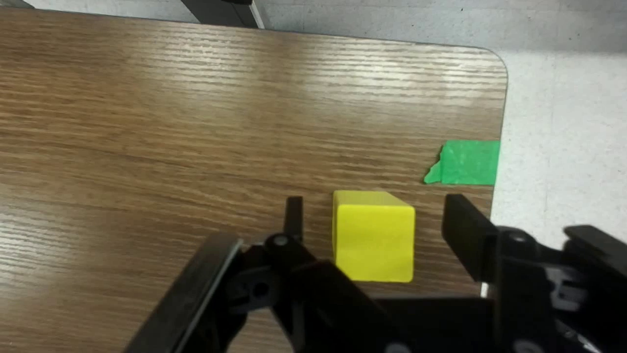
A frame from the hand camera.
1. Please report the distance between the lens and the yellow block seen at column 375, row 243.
15.2cm.
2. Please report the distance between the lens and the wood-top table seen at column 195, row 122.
20.5cm.
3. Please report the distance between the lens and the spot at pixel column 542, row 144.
85.9cm.
